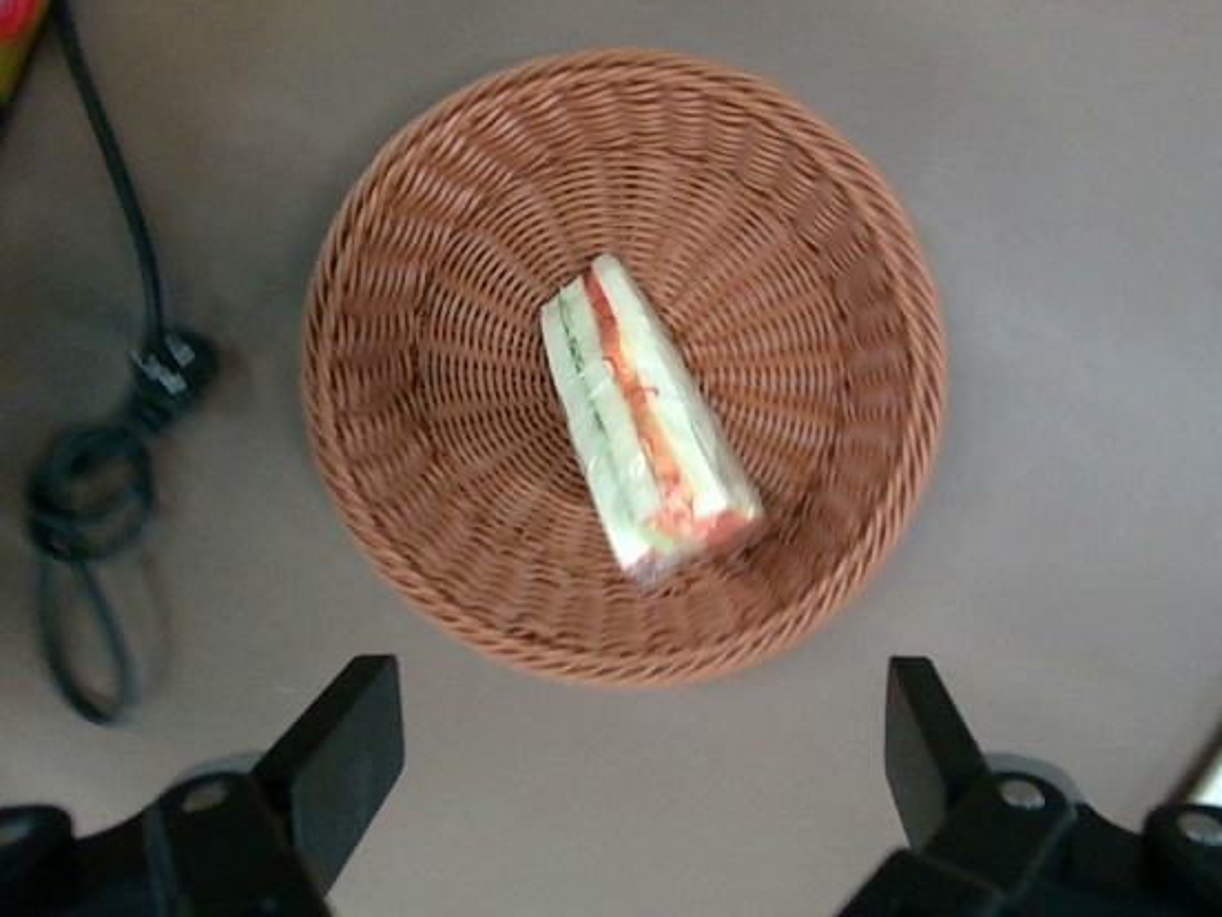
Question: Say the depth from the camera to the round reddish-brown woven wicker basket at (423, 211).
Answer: ~40.1 cm

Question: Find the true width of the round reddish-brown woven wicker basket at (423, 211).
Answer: ~28.8 cm

